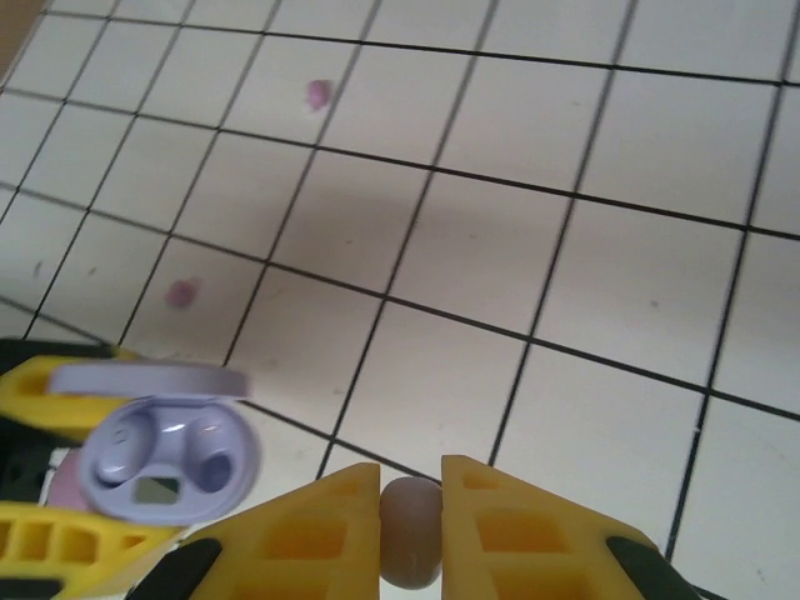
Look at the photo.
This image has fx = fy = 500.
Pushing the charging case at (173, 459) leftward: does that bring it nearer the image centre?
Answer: no
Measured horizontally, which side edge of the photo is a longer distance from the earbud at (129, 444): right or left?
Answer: right
